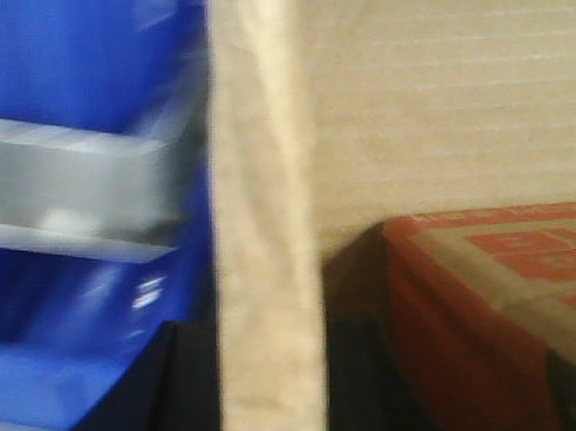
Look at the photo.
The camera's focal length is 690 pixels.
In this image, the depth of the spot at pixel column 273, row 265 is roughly 7.1 centimeters.
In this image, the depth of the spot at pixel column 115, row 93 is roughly 42.2 centimeters.
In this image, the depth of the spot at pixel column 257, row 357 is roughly 7.2 centimeters.
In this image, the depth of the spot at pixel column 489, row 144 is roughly 26.7 centimeters.
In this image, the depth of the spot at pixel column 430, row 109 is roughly 26.2 centimeters.
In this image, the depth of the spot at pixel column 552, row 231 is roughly 23.5 centimeters.
